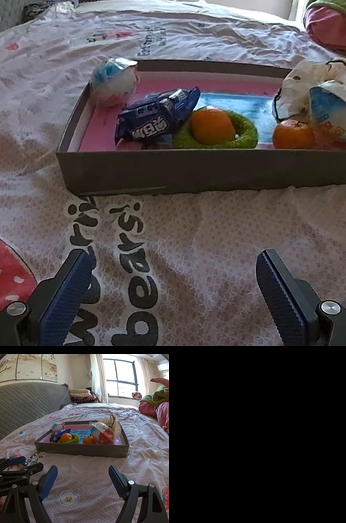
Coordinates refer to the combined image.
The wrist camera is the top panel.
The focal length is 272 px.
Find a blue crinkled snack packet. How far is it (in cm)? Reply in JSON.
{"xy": [156, 117], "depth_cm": 21.0}
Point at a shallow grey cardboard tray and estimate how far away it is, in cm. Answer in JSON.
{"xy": [224, 172], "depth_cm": 18.9}
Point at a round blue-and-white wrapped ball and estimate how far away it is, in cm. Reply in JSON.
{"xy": [114, 83], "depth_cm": 25.4}
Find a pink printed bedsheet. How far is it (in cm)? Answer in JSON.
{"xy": [224, 223], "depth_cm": 17.3}
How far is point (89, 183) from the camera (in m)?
0.185
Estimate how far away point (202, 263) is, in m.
0.147
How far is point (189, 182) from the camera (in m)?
0.192
